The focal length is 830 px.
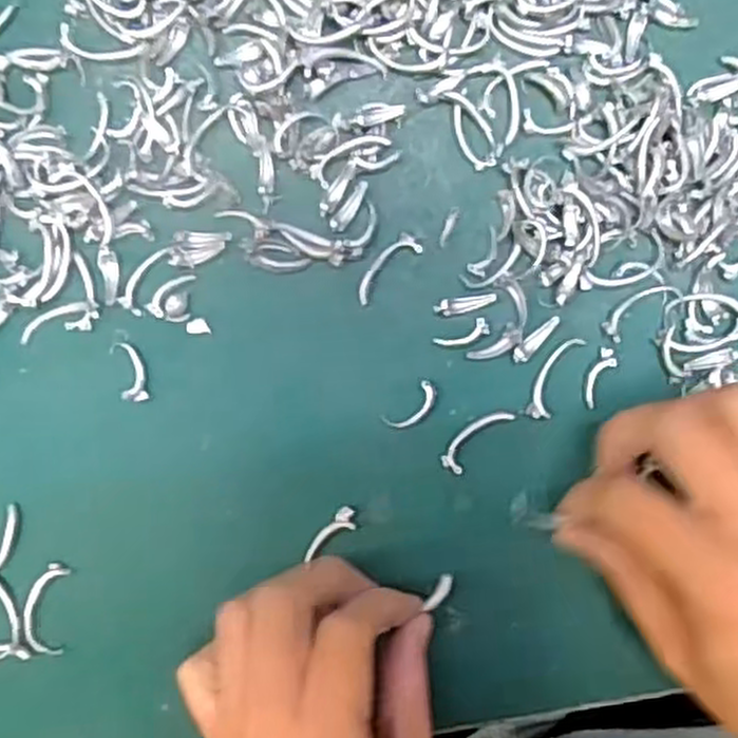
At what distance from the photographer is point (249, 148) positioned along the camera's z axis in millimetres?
303

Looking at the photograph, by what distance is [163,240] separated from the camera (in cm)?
30.1

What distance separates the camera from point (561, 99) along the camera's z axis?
302 millimetres

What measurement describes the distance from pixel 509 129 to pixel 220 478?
0.163 m

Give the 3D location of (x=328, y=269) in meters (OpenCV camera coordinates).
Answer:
(-0.014, -0.035, 0.298)

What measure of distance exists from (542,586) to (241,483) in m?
0.114

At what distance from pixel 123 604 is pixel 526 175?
0.209 m

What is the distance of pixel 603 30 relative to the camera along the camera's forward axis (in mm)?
306

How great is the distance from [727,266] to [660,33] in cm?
9.0

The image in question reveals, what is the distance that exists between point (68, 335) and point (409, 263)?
123 mm

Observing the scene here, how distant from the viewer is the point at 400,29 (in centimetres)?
30.3

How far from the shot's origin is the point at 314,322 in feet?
0.983

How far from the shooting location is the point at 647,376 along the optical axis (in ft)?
0.963

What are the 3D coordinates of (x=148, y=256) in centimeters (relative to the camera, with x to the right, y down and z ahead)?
(-7.8, -4.0, 30.1)

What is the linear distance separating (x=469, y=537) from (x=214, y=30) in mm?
202

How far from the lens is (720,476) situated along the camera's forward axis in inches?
9.35

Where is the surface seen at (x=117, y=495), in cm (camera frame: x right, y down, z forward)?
(-8.8, 4.5, 29.5)

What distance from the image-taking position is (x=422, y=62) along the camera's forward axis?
0.304 m
